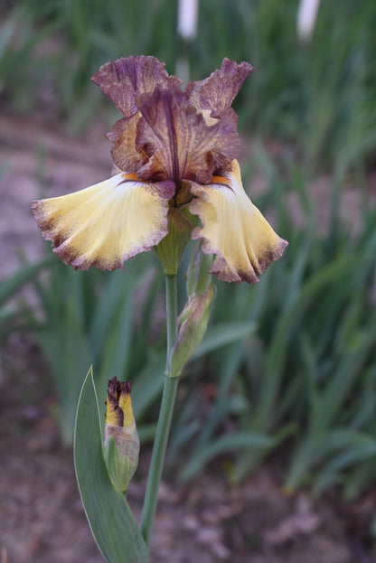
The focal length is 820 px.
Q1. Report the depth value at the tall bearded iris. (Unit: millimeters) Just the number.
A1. 460

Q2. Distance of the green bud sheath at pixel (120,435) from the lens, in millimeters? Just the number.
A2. 496

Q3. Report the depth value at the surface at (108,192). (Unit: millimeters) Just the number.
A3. 446

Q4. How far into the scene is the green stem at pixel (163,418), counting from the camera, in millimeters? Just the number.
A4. 494

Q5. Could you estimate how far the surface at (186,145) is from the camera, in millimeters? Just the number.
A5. 454

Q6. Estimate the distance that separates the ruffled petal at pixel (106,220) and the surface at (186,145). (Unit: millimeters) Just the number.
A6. 64

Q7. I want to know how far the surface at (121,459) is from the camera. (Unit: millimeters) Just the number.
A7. 496

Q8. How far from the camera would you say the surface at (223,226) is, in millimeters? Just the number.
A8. 430

